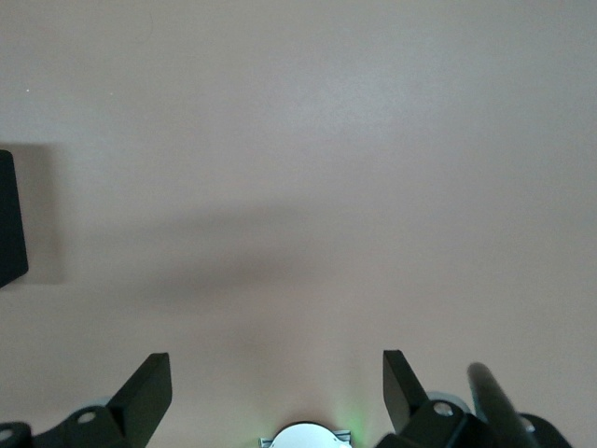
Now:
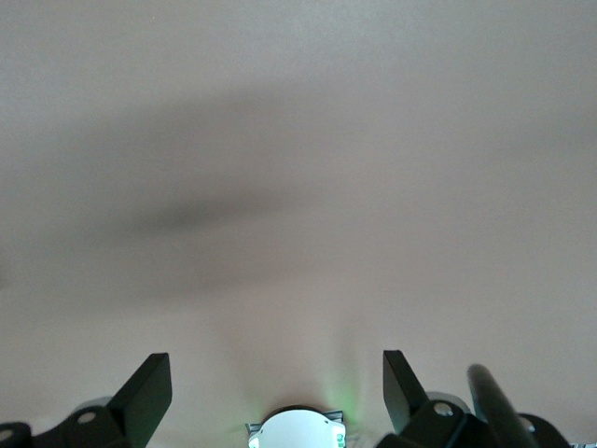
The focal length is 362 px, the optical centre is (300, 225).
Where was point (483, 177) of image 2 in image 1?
[465, 208]
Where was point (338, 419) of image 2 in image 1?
[346, 441]
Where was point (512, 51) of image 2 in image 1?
[477, 114]
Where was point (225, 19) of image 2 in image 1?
[272, 87]
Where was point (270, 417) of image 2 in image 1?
[281, 431]
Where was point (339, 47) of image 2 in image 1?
[350, 107]
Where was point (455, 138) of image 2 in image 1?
[440, 176]
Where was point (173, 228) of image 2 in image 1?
[216, 239]
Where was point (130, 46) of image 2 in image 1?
[205, 102]
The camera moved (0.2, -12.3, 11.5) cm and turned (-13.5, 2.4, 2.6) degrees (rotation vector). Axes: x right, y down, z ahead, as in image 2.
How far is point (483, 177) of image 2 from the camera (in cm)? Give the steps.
Same point in image 1: (465, 208)
Lens distortion: small
Corrected for the turn = (465, 208) rotated by (13.5, -2.4, -2.6) degrees = (451, 114)
Shift in y = 114 - 177 = -63 px
Pixels from centre = 114 - 225 = -111 px
Depth = (focal length * move down - pixels from centre * move ahead) / shift = (362 * (-12.3) - (-111) * 11.5) / (-63) = (-4452.6 - (-1276.5)) / (-63) = -3176.1 / (-63) = 50.4 cm
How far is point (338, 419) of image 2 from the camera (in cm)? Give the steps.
Same point in image 1: (346, 441)
Lens distortion: small
Corrected for the turn = (346, 441) rotated by (13.5, -2.4, -2.6) degrees = (334, 336)
Shift in y = 336 - 419 = -83 px
Pixels from centre = 336 - 225 = 111 px
Depth = (focal length * move down - pixels from centre * move ahead) / shift = (362 * (-12.3) - 111 * 11.5) / (-83) = (-4452.6 - 1276.5) / (-83) = -5729.1 / (-83) = 69.0 cm
